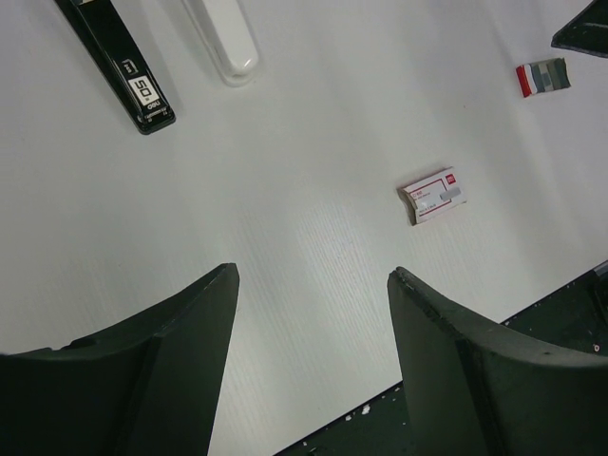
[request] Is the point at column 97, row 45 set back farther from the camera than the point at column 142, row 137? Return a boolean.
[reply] false
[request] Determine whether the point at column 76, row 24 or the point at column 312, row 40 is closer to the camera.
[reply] Comparing how far the point at column 76, row 24 and the point at column 312, row 40 are from the camera, the nearer is the point at column 76, row 24.
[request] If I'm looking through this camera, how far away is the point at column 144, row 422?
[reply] In camera coordinates, the point at column 144, row 422 has a depth of 7.1 cm.
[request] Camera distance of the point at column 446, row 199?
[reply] The distance from the camera to the point at column 446, row 199 is 37.8 cm.
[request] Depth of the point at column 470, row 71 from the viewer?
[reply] The range from the camera to the point at column 470, row 71 is 42.0 cm.
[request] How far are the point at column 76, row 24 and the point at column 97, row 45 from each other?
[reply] The distance from the point at column 76, row 24 to the point at column 97, row 45 is 4.9 cm.
